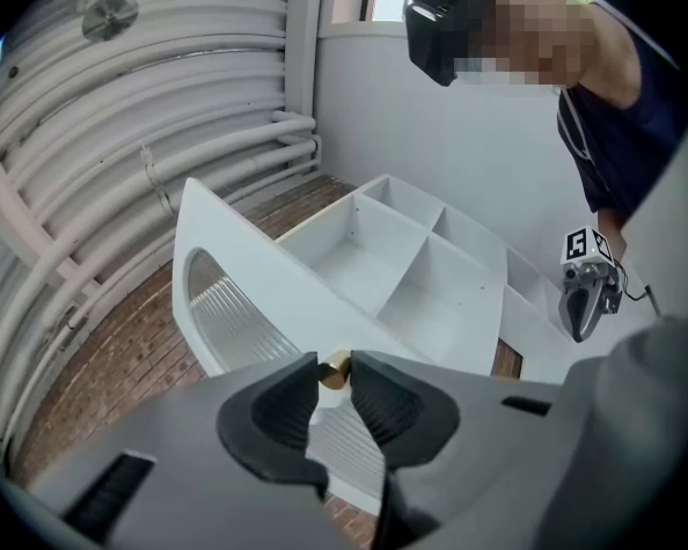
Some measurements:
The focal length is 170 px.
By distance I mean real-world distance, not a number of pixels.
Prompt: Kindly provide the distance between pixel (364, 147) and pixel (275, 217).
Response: 79.5cm

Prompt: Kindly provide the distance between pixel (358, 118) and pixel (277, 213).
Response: 85.6cm

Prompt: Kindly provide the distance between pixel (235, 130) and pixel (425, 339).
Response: 161.3cm

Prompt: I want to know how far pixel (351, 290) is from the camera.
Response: 68.3cm

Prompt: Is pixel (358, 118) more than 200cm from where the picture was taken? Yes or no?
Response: no

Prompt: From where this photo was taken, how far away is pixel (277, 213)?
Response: 100.5cm

